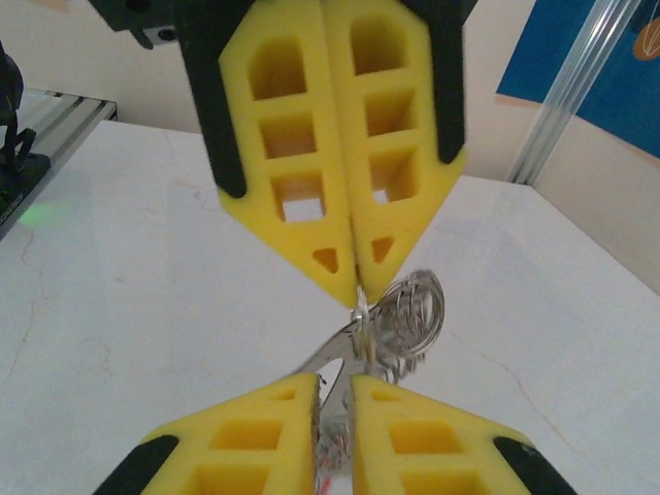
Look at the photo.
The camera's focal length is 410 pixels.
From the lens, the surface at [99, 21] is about 535 mm away.
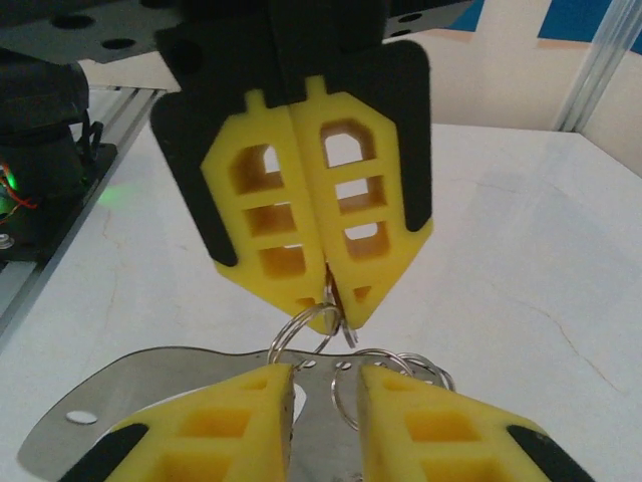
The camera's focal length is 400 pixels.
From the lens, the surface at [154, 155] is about 476 mm away.
